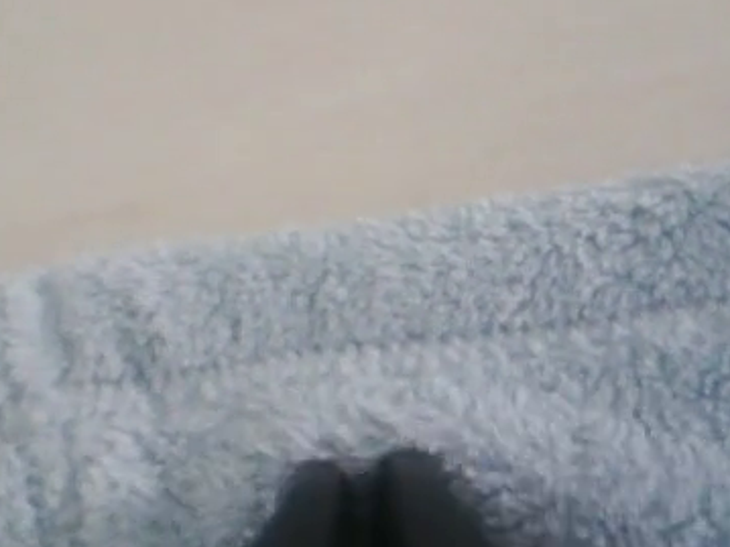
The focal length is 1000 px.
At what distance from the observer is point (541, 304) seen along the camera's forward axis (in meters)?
0.13

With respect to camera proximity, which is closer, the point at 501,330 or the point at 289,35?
the point at 501,330

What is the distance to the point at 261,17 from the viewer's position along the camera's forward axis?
0.502ft

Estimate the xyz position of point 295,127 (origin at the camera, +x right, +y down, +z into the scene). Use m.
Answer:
(-0.010, -0.021, 0.147)

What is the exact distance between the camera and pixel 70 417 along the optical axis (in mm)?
133

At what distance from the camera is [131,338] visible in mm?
136

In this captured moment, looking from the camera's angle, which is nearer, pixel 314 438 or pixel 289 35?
pixel 314 438

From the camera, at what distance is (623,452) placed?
123 millimetres

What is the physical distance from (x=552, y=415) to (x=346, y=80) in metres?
0.06

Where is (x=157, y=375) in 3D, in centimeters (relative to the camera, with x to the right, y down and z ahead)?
(-2.8, 1.4, 13.4)

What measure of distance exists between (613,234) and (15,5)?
9.7 centimetres

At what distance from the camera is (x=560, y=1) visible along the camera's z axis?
5.89 inches

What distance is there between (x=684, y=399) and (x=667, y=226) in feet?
0.08

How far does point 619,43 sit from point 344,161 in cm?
4.3

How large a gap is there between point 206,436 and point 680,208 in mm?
69

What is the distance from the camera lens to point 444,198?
0.464 ft

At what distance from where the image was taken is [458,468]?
0.407 feet

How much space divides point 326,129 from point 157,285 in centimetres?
3.3

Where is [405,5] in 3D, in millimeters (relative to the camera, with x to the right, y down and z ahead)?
(6, -40, 152)

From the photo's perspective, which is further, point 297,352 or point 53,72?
point 53,72

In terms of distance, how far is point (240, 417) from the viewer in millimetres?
130
